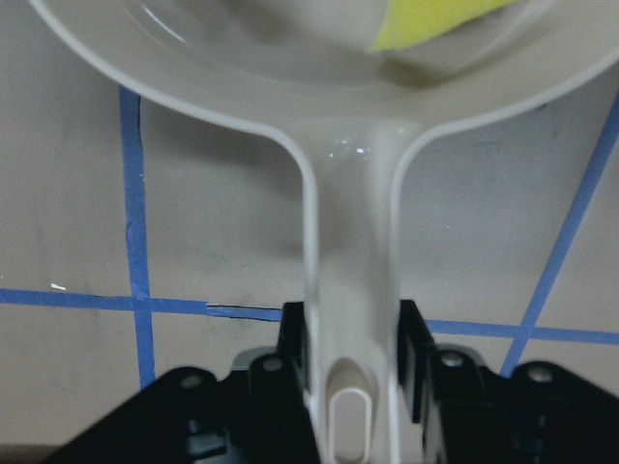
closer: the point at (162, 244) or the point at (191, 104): The point at (191, 104).
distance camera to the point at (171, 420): 9 cm.
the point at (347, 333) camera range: 16 cm.
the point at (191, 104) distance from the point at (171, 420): 9 cm.
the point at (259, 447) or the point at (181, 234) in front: The point at (259, 447).
